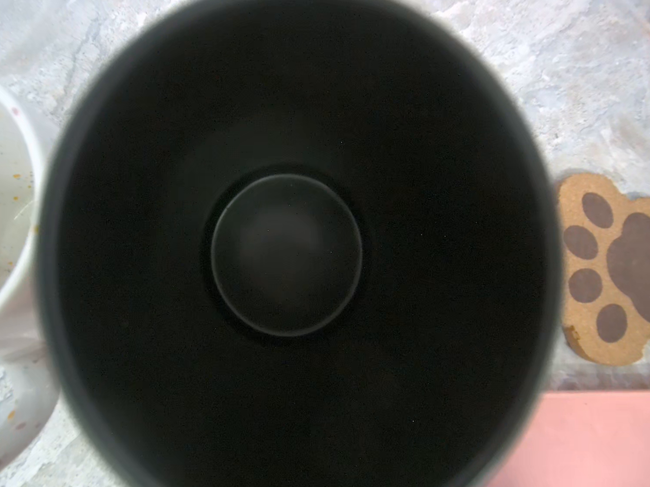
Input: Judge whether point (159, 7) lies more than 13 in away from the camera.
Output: No
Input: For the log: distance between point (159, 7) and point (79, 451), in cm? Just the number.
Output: 26.7
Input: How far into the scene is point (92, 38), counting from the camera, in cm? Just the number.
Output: 17.9
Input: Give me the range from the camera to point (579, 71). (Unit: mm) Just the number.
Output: 241
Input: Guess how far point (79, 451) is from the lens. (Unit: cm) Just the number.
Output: 14.6
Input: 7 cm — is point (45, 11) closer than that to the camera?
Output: No
